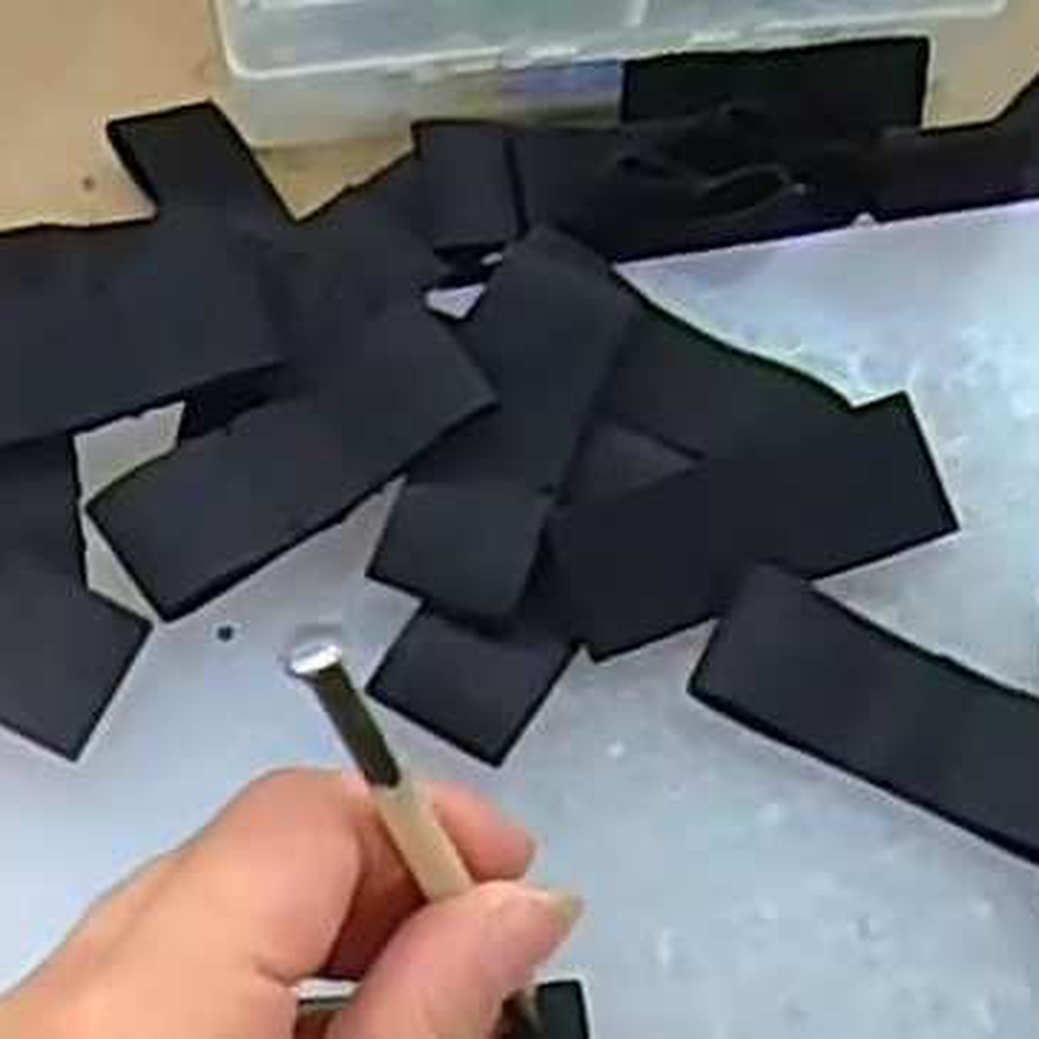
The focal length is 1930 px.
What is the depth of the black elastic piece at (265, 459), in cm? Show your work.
Opposite edges: (121, 563), (462, 348)
Actual size ≈ 6.7 cm
Size in the image = √((462 - 121)² + (563 - 348)²) = 403 px
Depth = focal length × actual size / size in the image = 1930 × 6.7 / 403 = 32.1 cm
